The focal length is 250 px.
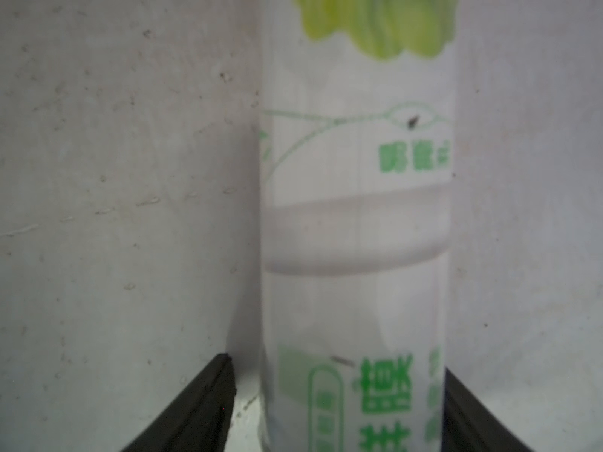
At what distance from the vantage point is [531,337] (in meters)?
0.089

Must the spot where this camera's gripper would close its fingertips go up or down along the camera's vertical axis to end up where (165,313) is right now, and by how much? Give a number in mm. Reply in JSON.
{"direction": "up", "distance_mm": 18}

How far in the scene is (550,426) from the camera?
0.091 metres

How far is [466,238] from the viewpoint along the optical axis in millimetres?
88

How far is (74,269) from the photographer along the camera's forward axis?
0.102 metres

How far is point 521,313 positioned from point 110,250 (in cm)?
15.5

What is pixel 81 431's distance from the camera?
0.353 ft

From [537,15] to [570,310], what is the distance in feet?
0.325

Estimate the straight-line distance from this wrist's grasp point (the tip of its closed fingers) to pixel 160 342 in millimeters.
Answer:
62

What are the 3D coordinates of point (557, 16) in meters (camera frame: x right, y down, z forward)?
(0.088, -0.067, 0.079)

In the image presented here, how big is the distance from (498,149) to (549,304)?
0.057 metres

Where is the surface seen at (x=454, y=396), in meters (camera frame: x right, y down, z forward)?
(0.044, 0.045, 0.069)

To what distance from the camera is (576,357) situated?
8.8cm

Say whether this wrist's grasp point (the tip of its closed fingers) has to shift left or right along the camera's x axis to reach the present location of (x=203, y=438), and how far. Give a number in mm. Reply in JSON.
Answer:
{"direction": "left", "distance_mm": 38}

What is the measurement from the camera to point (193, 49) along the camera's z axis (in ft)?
0.300

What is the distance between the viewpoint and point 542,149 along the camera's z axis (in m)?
0.083

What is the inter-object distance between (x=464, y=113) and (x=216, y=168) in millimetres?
91

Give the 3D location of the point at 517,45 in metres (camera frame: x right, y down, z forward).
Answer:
(0.075, -0.059, 0.081)

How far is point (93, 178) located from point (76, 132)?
0.016m

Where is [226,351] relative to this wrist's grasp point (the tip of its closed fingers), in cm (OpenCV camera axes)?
(-3.6, -0.4, 0.5)

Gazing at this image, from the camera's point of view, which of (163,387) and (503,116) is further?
(163,387)

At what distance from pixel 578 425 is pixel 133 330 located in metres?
0.174

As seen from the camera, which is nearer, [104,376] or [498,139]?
[498,139]

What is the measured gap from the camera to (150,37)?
0.092 m
